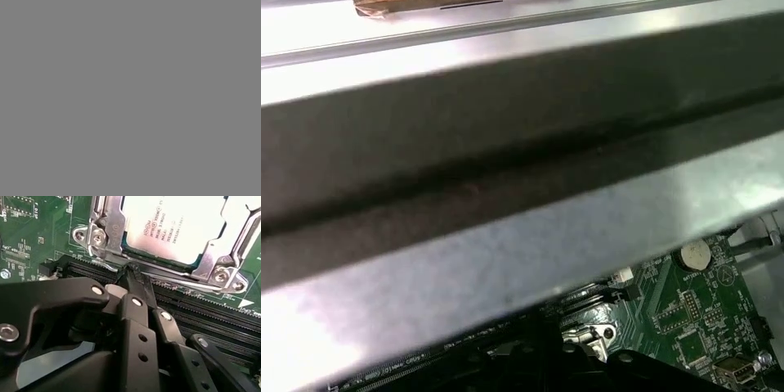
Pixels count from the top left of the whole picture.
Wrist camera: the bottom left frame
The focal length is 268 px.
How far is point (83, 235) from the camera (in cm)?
15.9
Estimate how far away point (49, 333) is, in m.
0.101
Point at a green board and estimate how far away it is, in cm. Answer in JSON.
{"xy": [29, 201], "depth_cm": 15.5}
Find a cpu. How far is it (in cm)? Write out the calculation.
Pixel: (176, 211)
Edge pixels: (125, 200), (222, 227)
Apparent span = √((222 − 125)² + (227 − 200)²) = 101 px
Physical span ≈ 4.9 cm
Distance = focal length × physical span / apparent span = 268 × 4.9 / 101 = 13.0 cm
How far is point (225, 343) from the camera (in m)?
0.168
